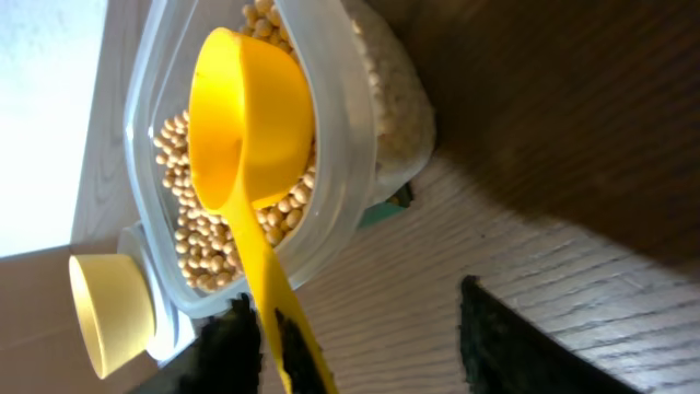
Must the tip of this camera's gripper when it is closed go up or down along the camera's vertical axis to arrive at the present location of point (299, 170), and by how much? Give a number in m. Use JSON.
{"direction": "up", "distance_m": 0.043}

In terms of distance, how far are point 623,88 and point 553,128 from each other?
0.020 m

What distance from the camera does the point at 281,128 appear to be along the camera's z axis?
0.368ft

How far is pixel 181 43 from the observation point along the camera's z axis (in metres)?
0.148

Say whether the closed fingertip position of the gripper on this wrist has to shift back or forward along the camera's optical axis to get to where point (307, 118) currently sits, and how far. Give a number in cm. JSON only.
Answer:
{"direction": "forward", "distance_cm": 2.4}

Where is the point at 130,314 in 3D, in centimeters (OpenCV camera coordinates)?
(-19.2, 10.7, 31.4)

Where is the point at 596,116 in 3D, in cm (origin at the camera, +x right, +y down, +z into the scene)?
(7.5, -2.4, 10.5)

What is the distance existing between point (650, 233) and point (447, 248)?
66 mm

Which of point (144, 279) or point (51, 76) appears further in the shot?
point (51, 76)

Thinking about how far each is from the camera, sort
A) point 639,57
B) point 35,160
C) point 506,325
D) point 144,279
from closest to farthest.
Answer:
point 506,325 < point 639,57 < point 144,279 < point 35,160

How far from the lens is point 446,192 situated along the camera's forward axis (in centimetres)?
14.4

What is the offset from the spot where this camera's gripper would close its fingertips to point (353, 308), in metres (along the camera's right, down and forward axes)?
(0.004, 0.027, 0.099)

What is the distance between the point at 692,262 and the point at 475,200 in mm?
62

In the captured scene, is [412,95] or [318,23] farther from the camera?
[412,95]

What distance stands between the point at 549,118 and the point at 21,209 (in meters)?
0.988

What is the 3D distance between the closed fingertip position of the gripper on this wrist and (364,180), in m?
0.040

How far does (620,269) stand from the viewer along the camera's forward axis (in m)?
0.106

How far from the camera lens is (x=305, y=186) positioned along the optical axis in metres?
0.133

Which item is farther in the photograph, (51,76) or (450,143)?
(51,76)

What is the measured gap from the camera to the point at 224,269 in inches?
6.54

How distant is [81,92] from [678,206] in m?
0.671

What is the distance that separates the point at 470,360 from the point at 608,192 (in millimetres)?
73

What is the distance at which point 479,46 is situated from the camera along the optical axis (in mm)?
126

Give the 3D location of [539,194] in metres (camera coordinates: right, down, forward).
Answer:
(0.065, 0.000, 0.120)

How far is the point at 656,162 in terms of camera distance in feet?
0.319

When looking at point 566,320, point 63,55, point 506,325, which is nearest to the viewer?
point 506,325

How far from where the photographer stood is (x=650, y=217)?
0.328 ft
